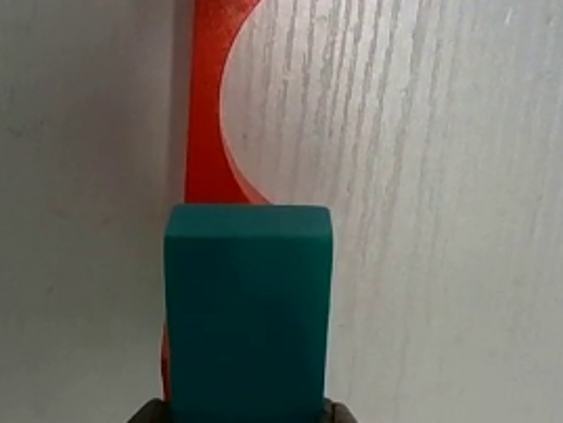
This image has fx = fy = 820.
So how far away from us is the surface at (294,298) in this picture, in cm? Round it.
13 cm
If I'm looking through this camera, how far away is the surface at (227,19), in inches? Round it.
7 in
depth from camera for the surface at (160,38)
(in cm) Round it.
20 cm
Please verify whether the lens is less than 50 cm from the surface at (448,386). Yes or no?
Yes
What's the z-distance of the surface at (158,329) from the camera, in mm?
223 mm
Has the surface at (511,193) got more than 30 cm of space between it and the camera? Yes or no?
No
